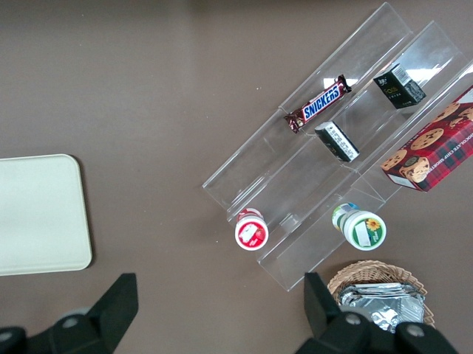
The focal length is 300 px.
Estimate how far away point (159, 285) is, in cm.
63.8
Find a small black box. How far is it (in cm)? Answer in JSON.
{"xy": [400, 87], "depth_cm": 45.1}
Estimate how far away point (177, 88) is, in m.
0.593
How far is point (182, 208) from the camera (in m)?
0.618
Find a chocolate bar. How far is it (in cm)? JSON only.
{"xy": [318, 104], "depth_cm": 51.9}
